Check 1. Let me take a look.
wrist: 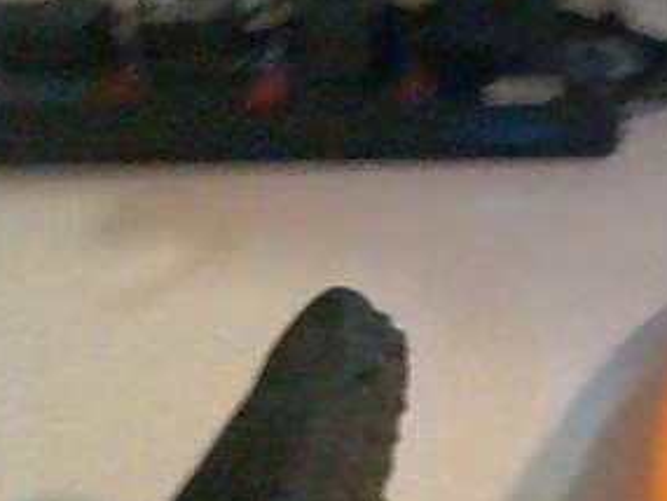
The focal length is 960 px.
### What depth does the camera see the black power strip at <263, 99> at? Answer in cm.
33.1 cm

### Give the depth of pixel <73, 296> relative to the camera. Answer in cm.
28.3 cm

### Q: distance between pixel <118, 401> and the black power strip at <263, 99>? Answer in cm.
12.7 cm

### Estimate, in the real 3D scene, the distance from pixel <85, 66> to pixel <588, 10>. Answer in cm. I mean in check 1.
20.9 cm

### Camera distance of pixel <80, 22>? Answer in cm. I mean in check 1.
34.0 cm

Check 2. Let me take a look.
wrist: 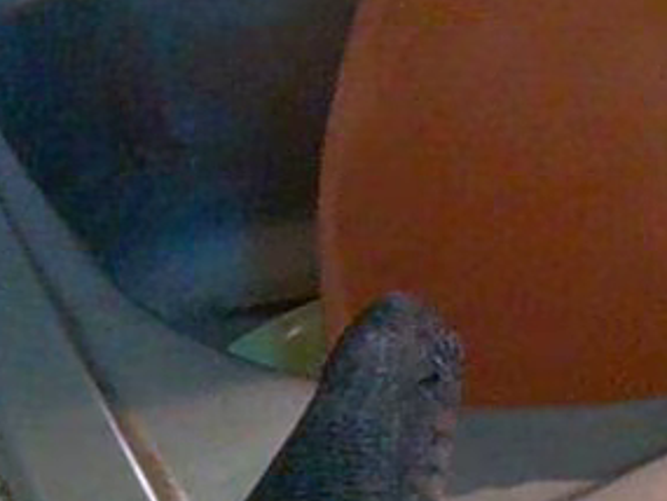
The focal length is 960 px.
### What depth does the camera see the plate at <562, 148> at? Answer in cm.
32.1 cm

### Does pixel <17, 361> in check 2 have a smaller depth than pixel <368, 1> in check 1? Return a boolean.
True

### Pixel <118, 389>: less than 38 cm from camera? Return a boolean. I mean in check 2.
True

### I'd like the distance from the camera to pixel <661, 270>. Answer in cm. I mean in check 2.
29.1 cm

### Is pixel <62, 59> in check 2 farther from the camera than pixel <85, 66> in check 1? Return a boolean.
True

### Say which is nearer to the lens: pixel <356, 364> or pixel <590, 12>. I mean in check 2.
Pixel <356, 364>

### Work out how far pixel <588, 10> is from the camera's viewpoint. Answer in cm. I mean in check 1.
40.8 cm

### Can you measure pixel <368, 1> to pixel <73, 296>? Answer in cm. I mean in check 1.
13.8 cm

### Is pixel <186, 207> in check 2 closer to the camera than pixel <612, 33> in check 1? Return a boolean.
False

